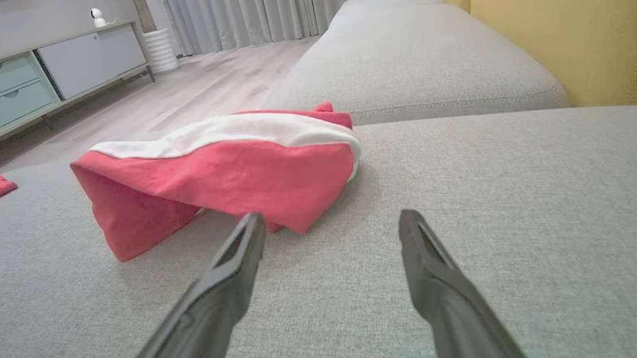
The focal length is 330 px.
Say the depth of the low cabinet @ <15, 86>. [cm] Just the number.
183.2

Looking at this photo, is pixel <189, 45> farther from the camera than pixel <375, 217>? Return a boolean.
True

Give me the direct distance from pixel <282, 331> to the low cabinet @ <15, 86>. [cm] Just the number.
240.3

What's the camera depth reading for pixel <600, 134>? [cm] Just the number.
29.3

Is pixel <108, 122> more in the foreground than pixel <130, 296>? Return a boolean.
False

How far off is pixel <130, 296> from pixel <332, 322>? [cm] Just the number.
13.7

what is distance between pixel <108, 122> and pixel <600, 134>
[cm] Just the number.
239.5

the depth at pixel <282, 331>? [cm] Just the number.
17.4

